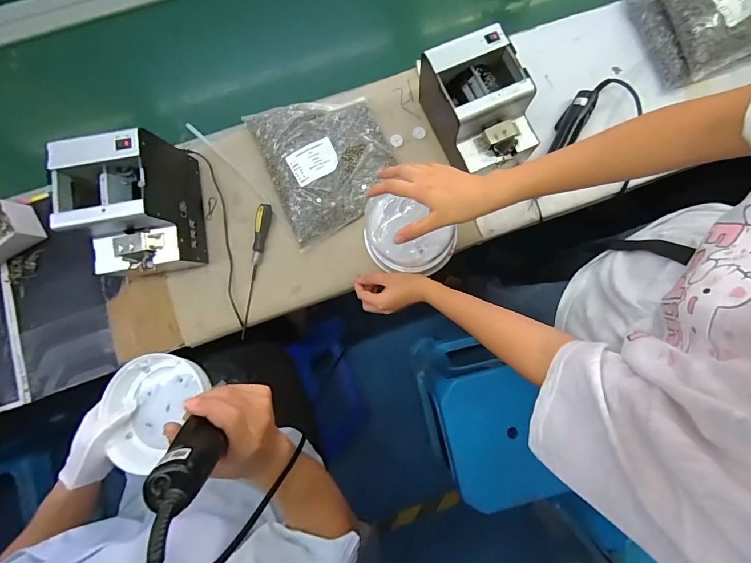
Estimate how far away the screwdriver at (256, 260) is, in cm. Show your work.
Edge pixels: (270, 204), (242, 336)
Real span across the line of sight: about 21.4 cm
Span in pixels = sqrt((270 - 242)^2 + (336 - 204)^2) = 135 px
Focal length: about 380 px
Depth = focal length * real span / span in pixels = 380 * 21.4 / 135 = 60.2 cm
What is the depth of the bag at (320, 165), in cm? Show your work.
Edge pixels: (275, 107), (333, 235)
Real span across the line of sight: about 23.2 cm
Span in pixels = sqrt((333 - 275)^2 + (235 - 107)^2) = 141 px
Depth = focal length * real span / span in pixels = 380 * 23.2 / 141 = 62.5 cm
